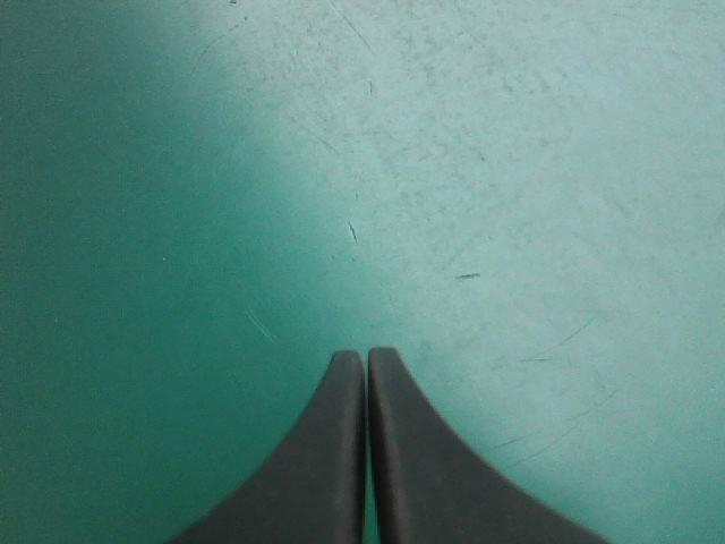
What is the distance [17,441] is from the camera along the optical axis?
0.697ft

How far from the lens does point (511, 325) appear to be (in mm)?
202

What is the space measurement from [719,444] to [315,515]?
0.179 meters

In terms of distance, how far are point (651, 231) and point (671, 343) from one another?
0.132 ft

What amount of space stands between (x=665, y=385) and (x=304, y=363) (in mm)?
125

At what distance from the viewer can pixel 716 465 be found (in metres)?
0.185

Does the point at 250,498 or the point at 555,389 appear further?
the point at 555,389

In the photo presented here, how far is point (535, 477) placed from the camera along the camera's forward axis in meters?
0.190

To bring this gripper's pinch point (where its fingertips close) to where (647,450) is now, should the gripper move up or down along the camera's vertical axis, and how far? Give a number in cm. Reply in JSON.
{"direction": "down", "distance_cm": 3.7}

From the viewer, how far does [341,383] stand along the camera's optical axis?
0.324 ft

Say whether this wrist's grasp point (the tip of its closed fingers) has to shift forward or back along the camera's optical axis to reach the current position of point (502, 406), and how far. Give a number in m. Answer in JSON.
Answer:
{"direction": "forward", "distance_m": 0.076}

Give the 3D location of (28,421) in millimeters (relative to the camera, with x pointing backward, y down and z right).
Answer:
(-214, 67, -124)

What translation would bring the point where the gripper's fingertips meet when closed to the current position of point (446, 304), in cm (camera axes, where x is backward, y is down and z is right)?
(-8.6, -0.9, 3.1)

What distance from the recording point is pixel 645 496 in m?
0.185

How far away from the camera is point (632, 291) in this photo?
201mm

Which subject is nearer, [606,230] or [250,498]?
[250,498]

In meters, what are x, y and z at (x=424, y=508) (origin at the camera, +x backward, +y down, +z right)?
(-0.064, 0.030, 0.007)

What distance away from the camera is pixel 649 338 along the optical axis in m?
0.197

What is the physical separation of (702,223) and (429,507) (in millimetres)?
185

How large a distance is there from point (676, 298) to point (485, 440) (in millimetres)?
84

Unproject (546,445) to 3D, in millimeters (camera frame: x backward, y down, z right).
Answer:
(-196, 70, 65)

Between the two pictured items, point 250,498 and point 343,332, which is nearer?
point 250,498

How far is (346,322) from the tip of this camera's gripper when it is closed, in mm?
88

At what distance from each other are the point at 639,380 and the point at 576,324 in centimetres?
2.7

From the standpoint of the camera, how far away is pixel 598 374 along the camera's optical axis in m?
0.196
